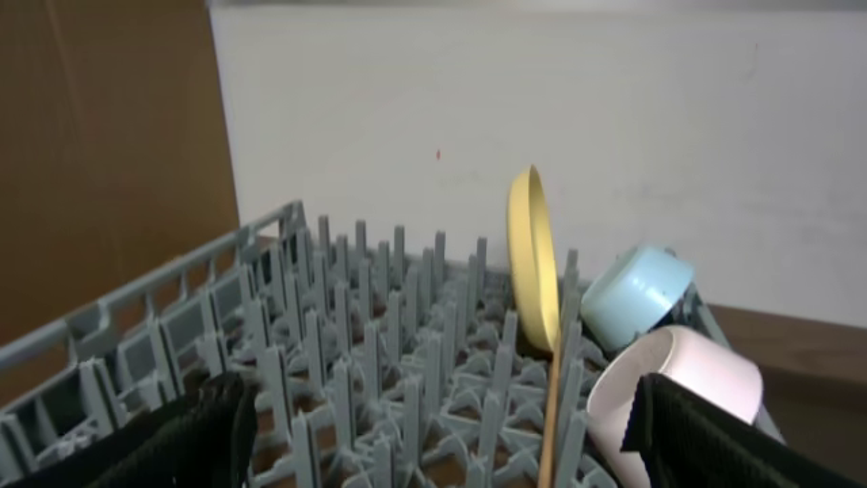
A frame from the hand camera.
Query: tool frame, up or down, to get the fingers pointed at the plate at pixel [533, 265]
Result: You'd move down.
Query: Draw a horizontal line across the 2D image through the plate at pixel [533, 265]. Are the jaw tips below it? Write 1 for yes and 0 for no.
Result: 1.
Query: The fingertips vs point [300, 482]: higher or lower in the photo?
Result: In the photo, the fingertips appear higher than point [300, 482].
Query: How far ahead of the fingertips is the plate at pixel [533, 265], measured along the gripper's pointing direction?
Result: The plate at pixel [533, 265] is 24 centimetres ahead.
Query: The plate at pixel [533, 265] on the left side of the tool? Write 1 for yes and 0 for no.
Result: 0
